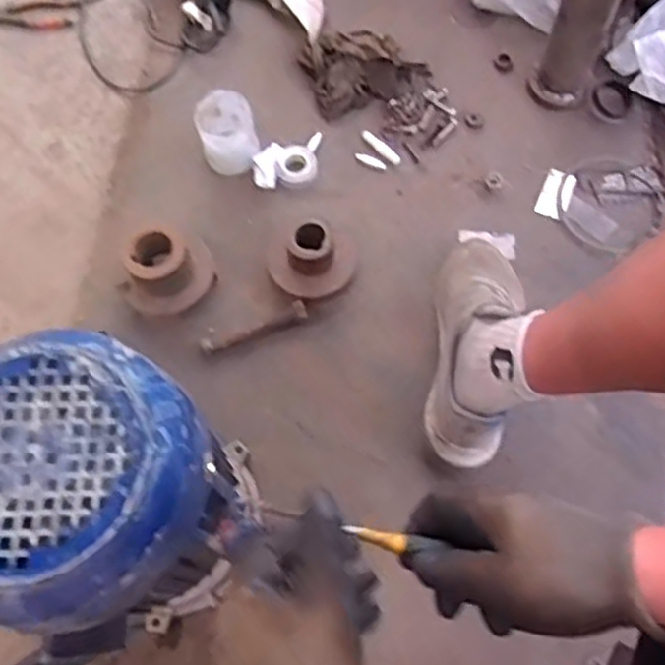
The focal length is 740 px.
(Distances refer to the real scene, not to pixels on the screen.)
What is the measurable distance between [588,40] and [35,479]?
936mm

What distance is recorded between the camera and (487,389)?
0.819 m

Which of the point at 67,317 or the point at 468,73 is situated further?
the point at 468,73

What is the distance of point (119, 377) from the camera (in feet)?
1.615

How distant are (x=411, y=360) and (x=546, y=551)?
1.890ft

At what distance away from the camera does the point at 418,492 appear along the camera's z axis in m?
0.913

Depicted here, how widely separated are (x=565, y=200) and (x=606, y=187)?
0.074 m

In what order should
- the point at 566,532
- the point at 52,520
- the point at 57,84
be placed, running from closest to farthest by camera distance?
the point at 566,532
the point at 52,520
the point at 57,84

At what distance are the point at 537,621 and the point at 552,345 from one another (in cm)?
32.9

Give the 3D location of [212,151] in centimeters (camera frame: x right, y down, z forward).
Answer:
(-16.7, -25.6, 102.9)

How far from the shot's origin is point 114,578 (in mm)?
470

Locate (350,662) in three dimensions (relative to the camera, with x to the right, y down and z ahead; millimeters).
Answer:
(10, 171, 398)

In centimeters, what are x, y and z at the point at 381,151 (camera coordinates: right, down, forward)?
(7.5, -27.7, 110.2)

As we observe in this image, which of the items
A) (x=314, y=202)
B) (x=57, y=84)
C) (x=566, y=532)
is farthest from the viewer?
(x=57, y=84)

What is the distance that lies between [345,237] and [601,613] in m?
0.715

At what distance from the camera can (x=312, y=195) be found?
107.1 cm

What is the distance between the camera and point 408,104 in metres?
1.131

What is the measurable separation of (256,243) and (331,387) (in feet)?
0.757

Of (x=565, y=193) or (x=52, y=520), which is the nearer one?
(x=52, y=520)

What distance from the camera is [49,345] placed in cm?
50.0

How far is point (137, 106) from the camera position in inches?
45.27

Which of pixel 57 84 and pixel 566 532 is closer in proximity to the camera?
pixel 566 532

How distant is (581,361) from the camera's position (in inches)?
26.52
